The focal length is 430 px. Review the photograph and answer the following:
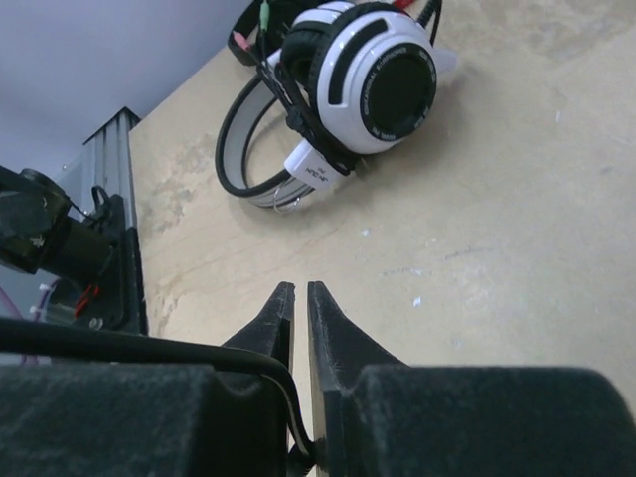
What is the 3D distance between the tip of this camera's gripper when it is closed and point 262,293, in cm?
21.1

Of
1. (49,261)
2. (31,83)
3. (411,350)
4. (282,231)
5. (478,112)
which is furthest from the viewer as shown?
(31,83)

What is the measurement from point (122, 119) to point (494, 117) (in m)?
0.556

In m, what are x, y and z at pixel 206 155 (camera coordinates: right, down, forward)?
(-0.129, -0.095, 0.494)

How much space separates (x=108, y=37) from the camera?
58.7 centimetres

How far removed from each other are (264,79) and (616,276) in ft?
0.979

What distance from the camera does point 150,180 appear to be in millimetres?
537

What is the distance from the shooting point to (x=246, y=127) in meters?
0.442

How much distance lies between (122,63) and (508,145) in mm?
556

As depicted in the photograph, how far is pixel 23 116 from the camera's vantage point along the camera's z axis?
0.622 m

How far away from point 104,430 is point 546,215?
0.284 m

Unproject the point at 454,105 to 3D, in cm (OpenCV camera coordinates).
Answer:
(10.7, -10.4, 34.3)

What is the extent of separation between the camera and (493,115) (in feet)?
1.050

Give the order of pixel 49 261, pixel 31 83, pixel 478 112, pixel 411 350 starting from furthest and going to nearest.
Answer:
pixel 31 83 → pixel 49 261 → pixel 478 112 → pixel 411 350

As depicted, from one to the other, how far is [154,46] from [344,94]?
45.0 centimetres

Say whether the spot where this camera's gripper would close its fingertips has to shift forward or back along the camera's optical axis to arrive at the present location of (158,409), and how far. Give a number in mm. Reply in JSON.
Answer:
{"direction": "back", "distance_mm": 118}

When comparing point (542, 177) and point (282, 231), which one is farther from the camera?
point (282, 231)

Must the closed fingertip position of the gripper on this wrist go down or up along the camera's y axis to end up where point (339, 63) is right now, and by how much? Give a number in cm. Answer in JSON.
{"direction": "up", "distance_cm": 13.2}

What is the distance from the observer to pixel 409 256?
30.1 centimetres

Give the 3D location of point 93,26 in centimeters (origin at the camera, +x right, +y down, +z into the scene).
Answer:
(-30.2, -28.6, 57.1)

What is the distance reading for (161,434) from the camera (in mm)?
30

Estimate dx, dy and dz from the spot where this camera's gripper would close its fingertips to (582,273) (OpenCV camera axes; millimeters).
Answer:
(153, 2, 93)

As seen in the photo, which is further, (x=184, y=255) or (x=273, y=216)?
(x=184, y=255)

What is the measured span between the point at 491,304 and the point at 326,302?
17.3 centimetres

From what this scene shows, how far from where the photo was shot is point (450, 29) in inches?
15.15

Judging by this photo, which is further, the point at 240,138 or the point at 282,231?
the point at 240,138

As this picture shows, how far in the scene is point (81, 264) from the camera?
1.462 ft
